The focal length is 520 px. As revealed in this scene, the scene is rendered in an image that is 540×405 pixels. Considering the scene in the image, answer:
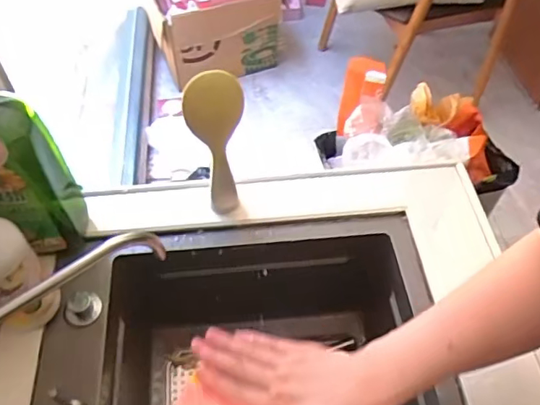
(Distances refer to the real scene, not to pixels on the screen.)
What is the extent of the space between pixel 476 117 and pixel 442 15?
862 millimetres

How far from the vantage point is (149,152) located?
1.773 meters

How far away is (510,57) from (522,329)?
1.524 metres

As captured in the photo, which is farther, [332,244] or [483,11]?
[483,11]

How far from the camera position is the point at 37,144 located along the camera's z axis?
0.556 meters

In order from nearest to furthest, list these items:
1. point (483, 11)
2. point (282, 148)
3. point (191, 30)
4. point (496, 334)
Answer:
point (496, 334) → point (483, 11) → point (191, 30) → point (282, 148)

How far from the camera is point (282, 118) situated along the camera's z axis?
198.2 centimetres

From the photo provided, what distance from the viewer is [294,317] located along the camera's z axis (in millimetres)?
808

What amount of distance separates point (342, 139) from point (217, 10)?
110.5cm

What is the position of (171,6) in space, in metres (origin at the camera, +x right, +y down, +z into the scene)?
(-0.354, -0.707, 1.861)

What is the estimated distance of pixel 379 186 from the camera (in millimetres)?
717

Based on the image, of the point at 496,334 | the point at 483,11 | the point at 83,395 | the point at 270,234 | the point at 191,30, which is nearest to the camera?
the point at 496,334

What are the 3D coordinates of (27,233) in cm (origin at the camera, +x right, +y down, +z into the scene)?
(-28.1, 3.5, 59.3)

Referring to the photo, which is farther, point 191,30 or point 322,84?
point 322,84

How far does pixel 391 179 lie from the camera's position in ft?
2.352

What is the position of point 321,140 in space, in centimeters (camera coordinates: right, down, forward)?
(8.5, -10.3, 87.2)

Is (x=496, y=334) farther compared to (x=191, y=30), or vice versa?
(x=191, y=30)

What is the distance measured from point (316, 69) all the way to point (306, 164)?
1.360ft

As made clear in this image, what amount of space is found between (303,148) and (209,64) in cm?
47.2

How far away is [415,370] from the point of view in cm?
44.3

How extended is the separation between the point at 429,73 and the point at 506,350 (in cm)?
190.3

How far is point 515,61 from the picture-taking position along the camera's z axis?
174.0cm

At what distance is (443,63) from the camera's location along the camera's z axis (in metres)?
2.156
